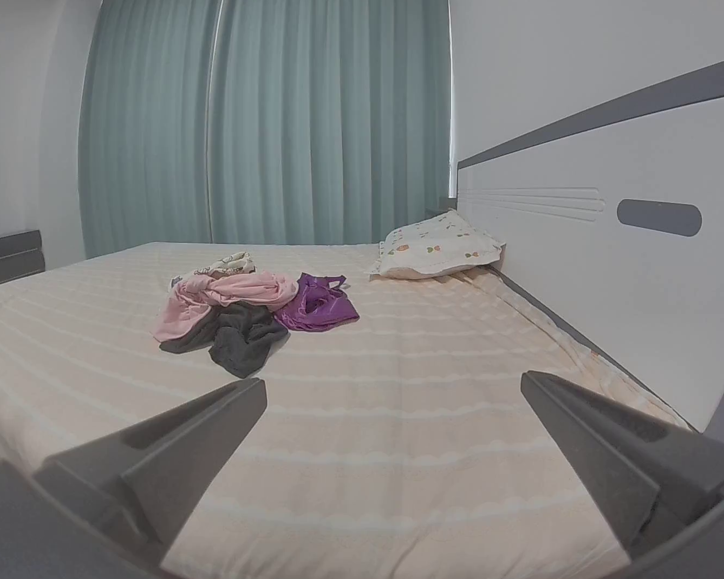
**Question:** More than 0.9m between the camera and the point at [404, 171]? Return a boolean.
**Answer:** true

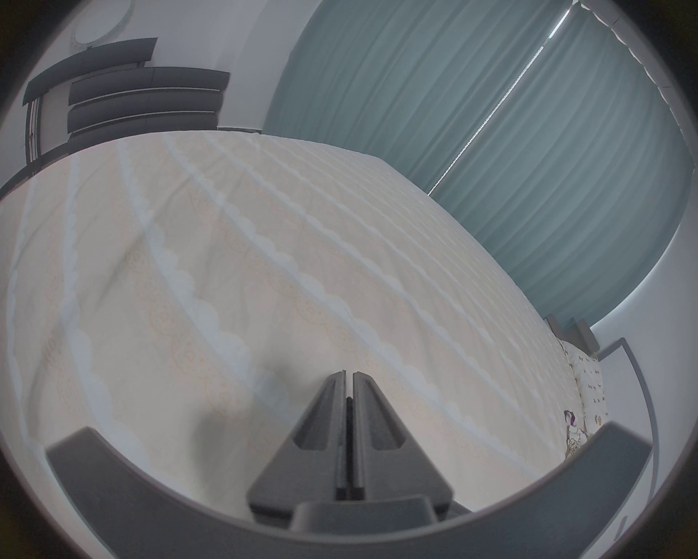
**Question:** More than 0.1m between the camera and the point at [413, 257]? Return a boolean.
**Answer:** true

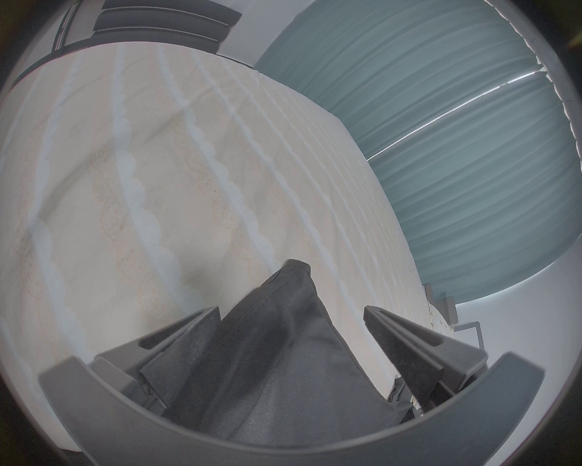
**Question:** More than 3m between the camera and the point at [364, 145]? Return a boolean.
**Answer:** false

